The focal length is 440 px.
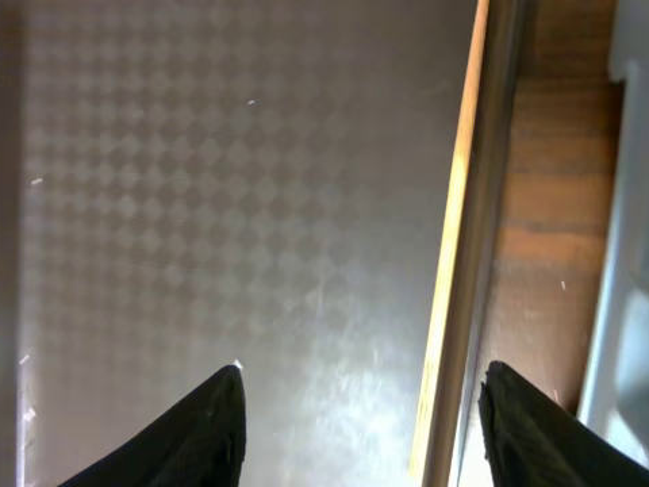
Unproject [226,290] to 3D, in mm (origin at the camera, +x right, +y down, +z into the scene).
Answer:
(-53, 26, 246)

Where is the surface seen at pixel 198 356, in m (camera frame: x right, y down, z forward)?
(-0.071, 0.064, 0.256)

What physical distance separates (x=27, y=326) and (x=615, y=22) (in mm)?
370

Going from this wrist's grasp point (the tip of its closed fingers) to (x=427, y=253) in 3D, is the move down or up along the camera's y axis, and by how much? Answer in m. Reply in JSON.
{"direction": "up", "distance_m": 0.030}

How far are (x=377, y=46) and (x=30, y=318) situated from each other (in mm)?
277

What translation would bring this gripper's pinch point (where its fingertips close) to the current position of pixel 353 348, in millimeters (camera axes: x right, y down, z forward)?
(8, 19, 127)

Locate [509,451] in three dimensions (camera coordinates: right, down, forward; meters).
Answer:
(0.029, 0.032, 0.066)

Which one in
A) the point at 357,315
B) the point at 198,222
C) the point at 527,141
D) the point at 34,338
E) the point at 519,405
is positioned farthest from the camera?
the point at 34,338

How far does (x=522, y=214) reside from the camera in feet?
0.621

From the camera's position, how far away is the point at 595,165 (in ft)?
0.581

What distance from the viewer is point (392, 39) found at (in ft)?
0.666

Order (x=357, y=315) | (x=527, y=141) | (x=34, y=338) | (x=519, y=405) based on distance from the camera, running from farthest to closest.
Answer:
(x=34, y=338), (x=357, y=315), (x=527, y=141), (x=519, y=405)

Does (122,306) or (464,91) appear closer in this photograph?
(464,91)

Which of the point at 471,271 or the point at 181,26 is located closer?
the point at 471,271

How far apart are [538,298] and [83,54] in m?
0.285

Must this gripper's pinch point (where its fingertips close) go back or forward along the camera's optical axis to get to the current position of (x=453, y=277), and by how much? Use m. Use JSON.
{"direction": "forward", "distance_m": 0.107}

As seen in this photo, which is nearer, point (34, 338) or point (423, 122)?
point (423, 122)

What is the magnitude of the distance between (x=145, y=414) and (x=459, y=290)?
0.203 meters

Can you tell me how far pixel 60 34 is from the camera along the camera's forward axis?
272 millimetres

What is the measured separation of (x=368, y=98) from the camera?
20.9 centimetres

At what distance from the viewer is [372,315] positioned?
21.7 centimetres

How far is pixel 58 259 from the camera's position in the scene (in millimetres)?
287

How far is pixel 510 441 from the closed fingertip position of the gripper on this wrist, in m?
0.035

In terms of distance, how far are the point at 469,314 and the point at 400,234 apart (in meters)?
0.049

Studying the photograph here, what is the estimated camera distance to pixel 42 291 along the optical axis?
295mm

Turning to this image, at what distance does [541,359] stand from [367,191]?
111 millimetres

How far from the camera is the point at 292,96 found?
223mm
